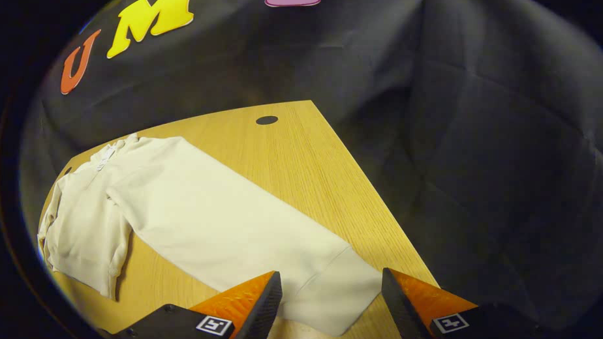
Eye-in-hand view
Q: Which is further into the scene, the cream long-sleeved garment at (207,221) or the wooden table at (305,162)? Reply in plain English.
A: Given the cream long-sleeved garment at (207,221) and the wooden table at (305,162), the farther one from the lens is the wooden table.
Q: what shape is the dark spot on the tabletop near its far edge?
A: it's round, looking like an oval from this angle.
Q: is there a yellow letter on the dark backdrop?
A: yes, there's a yellow letter near the top.
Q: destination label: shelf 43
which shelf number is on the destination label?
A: shelf 43
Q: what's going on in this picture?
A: a cream long-sleeved garment is laid out on a wooden table in front of a dark fabric backdrop with colourful letters, with two black and orange gripper fingers at the bottom.
